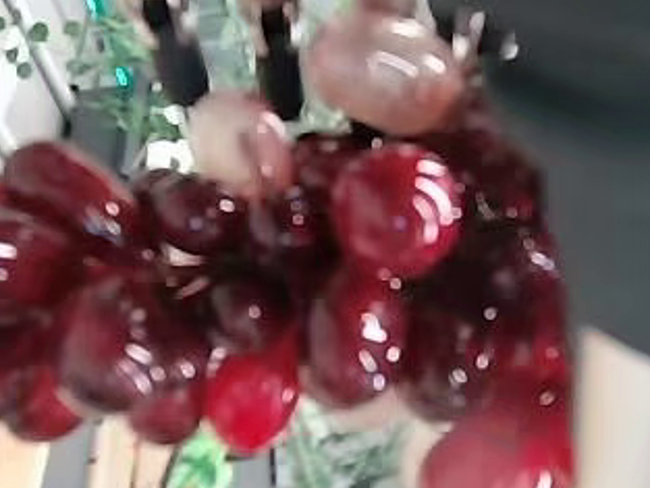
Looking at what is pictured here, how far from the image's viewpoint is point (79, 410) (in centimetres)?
11.7

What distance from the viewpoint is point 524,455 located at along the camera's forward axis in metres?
0.120

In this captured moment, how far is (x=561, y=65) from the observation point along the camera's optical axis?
0.065m

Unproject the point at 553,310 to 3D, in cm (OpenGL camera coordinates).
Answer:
(4.2, -1.2, -11.8)

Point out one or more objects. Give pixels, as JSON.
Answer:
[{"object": "grapes", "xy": [100, 308]}]

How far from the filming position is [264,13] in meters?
0.166

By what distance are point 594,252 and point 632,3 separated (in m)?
0.027

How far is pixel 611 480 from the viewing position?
0.282ft

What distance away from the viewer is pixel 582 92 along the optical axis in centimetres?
6.4

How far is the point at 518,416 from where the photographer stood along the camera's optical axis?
0.121 metres

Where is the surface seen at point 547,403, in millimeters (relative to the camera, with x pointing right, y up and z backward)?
(43, -31, -121)

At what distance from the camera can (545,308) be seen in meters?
0.118
